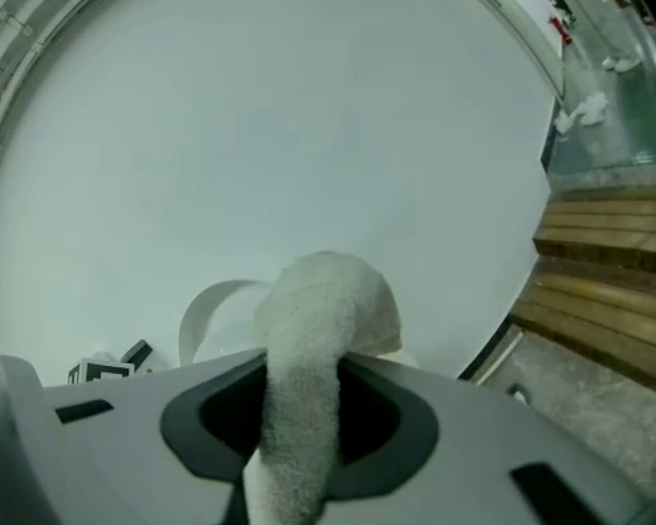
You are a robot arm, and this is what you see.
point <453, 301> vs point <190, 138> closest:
point <190, 138>
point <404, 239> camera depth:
0.570 m
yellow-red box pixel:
yellow-red box not found
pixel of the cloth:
<326, 304>
